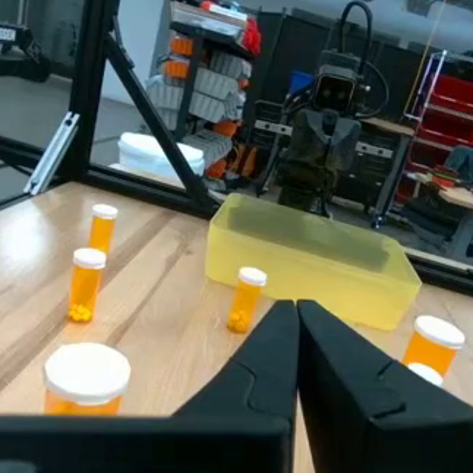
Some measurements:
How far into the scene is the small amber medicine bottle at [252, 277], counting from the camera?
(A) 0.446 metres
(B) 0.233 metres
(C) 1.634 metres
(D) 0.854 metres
A
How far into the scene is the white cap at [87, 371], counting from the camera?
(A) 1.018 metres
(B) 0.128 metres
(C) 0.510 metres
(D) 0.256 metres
D
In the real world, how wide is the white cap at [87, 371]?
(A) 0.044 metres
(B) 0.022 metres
A
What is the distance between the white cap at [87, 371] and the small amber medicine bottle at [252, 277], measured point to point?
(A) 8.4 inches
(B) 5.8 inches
A
